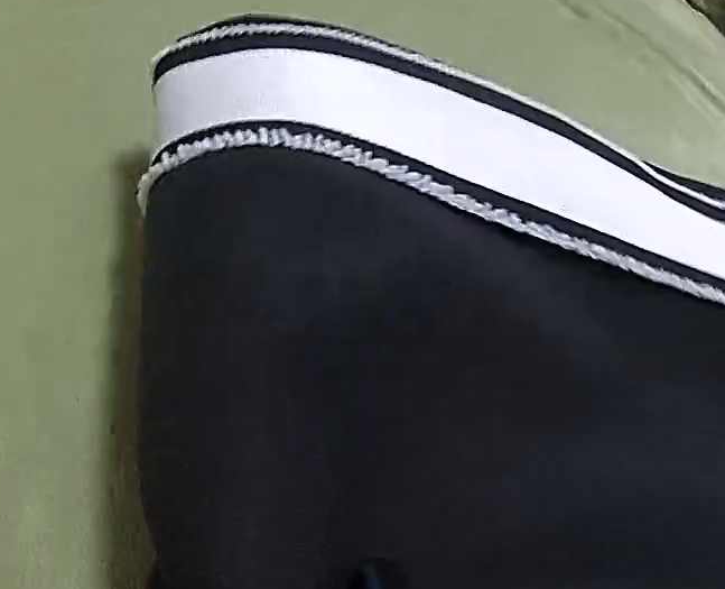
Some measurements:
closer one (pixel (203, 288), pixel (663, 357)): Pixel (203, 288).
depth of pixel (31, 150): 18.5 cm.
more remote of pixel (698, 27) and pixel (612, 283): Pixel (698, 27).
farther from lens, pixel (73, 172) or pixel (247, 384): Pixel (73, 172).
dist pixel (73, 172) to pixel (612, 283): 15.3 cm.
